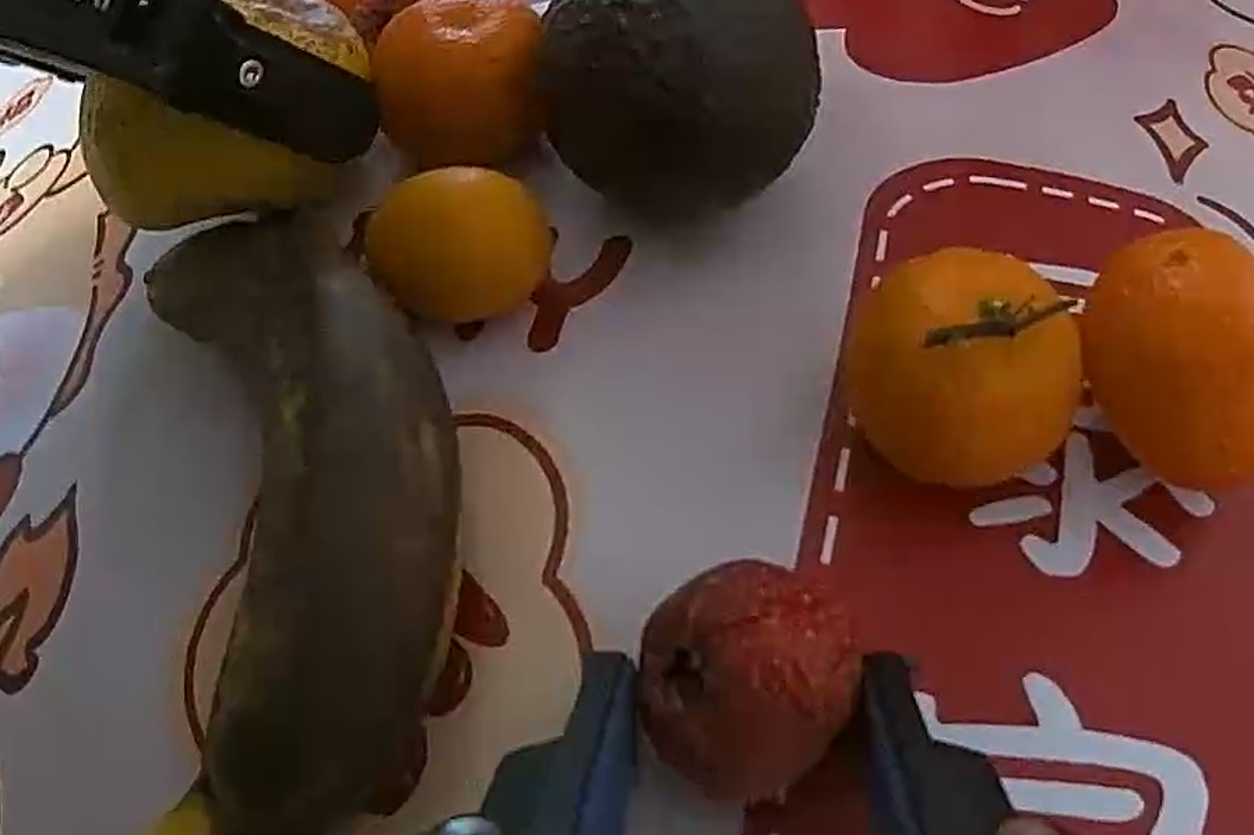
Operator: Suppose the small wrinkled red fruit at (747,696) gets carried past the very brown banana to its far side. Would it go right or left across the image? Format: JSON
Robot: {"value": "left"}
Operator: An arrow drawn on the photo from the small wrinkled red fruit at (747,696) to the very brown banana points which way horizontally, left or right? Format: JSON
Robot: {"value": "left"}
